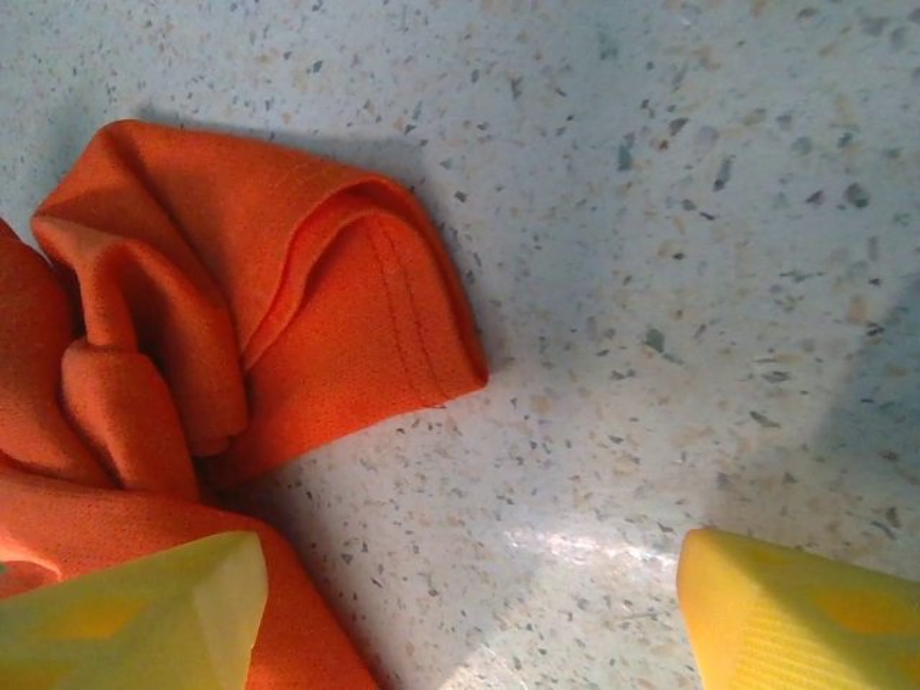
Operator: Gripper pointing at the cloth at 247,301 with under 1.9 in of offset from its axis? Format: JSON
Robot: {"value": false}
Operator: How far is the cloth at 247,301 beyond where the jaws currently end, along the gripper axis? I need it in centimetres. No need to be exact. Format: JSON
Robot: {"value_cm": 7}
